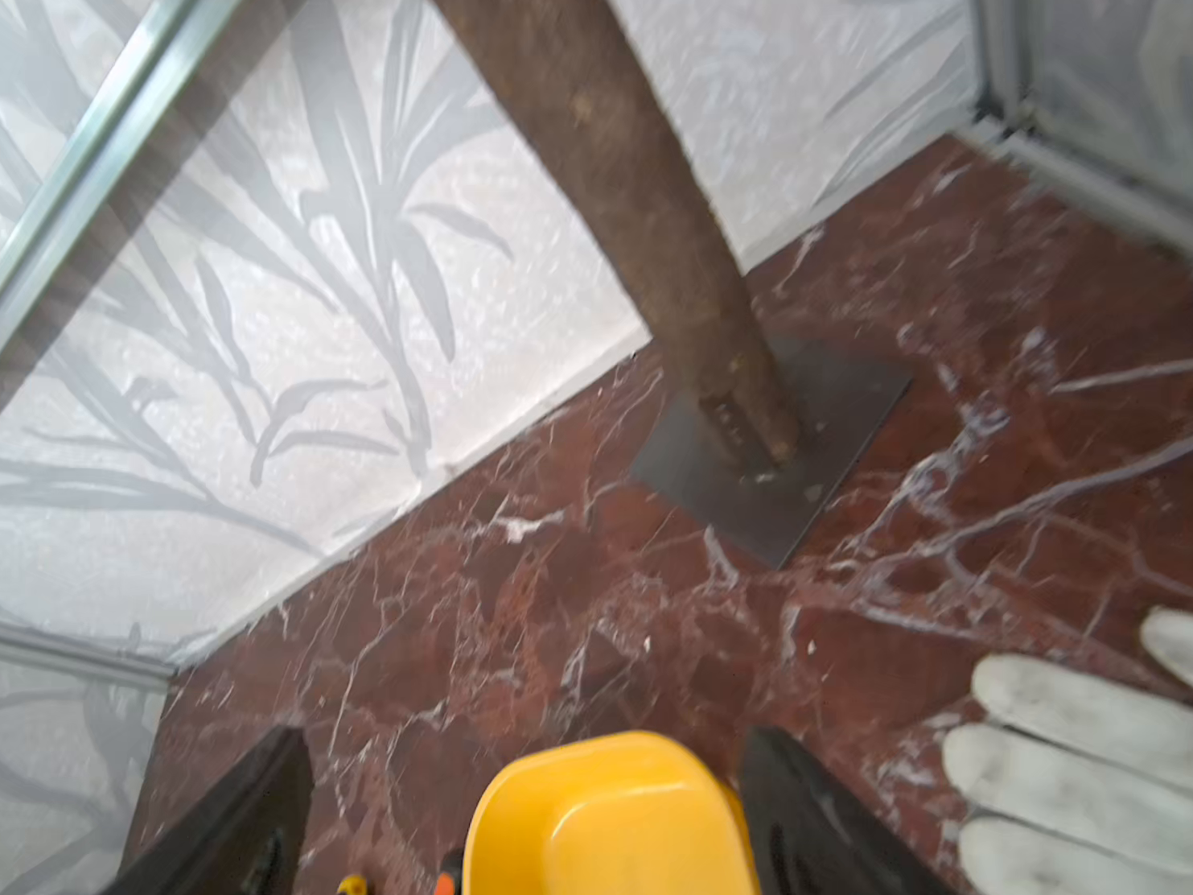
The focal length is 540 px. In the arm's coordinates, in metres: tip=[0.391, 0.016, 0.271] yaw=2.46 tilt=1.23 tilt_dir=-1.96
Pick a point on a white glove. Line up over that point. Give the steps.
White glove: at (1153, 806)
Where the gripper would land: (881, 841)
Gap right in the picture ≈ 0.099 m
Gap up in the picture ≈ 0.007 m
Picture right, in the arm's axes = (cos(yaw), sin(yaw)) = (cos(2.46), sin(2.46)) = (-0.777, 0.630)
Picture up, in the arm's axes = (-sin(yaw), cos(yaw)) = (-0.630, -0.777)
Move = gap right · picture right + gap up · picture up = 0.099 · (-0.777, 0.630) + 0.007 · (-0.630, -0.777) = (-0.081, 0.057) m
New position = tip + move = (0.391, 0.016) + (-0.081, 0.057) = (0.310, 0.073) m
Length of the move = √((-0.081)² + 0.057²) = 0.099 m
Lined up before the move (within 0.02 m)? 0.099 ≥ 0.02, so no
